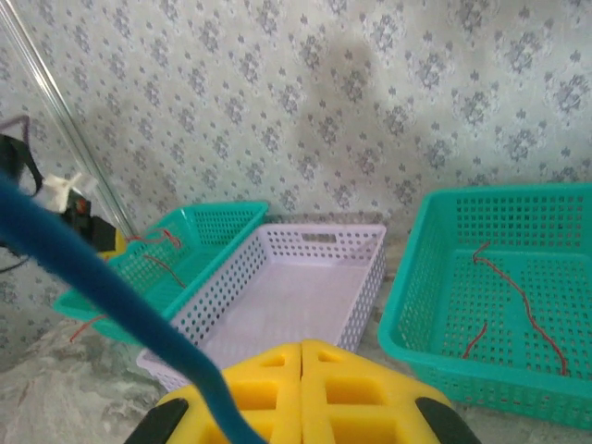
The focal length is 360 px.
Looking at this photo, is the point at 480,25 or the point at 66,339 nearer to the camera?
the point at 480,25

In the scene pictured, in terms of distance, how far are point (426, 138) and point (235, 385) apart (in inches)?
22.68

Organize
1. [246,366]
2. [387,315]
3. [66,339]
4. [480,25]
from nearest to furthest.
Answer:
1. [246,366]
2. [387,315]
3. [480,25]
4. [66,339]

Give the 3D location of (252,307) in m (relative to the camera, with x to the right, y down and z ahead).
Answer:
(-0.077, 0.146, 0.619)

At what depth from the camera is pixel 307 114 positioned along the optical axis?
2.059 feet

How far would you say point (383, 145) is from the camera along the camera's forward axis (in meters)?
0.609

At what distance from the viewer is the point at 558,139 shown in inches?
20.12

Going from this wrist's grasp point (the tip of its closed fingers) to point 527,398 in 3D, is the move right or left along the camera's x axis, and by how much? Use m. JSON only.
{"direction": "right", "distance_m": 0.209}

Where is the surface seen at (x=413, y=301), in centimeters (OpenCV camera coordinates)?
(14.3, 9.6, 44.1)

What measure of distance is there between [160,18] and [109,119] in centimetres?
27.5

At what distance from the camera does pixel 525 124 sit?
51.6 cm

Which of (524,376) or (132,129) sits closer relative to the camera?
(524,376)

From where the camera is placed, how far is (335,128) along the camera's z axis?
0.622 m

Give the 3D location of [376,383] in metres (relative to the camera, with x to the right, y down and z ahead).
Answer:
(0.015, 0.031, 0.070)

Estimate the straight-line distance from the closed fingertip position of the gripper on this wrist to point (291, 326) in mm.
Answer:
480

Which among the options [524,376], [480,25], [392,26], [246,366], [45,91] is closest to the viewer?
[246,366]

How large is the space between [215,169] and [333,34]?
14.22 inches

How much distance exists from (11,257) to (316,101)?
0.678 metres

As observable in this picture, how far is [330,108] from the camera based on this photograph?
60.8cm

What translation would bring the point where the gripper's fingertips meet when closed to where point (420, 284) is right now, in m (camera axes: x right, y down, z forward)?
(0.160, 0.046, 0.378)

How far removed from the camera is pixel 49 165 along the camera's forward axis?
795mm

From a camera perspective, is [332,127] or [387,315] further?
[332,127]

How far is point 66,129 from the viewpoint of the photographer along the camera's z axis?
0.818 meters

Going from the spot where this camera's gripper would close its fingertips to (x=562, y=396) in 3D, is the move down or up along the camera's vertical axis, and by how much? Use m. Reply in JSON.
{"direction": "down", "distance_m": 0.111}

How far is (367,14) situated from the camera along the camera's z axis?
517 millimetres

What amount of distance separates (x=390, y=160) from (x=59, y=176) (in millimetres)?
729

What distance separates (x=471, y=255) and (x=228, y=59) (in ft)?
1.727
